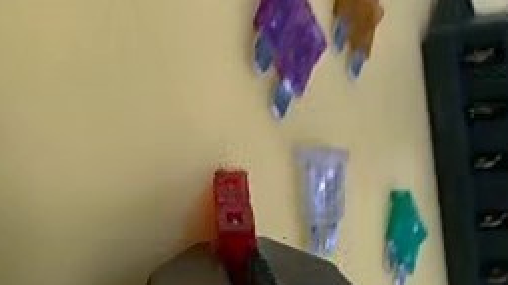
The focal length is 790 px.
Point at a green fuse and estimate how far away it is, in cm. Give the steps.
Position in the image: (405, 236)
Endpoints: (407, 192), (407, 280)
Size in the image = 280 - 192 = 88 px
Real size: about 2.1 cm
Distance = focal length * real size / size in the image = 790 * 2.1 / 88 = 18.9 cm
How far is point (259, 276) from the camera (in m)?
0.088
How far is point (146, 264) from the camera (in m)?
0.096
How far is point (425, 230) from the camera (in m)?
0.192
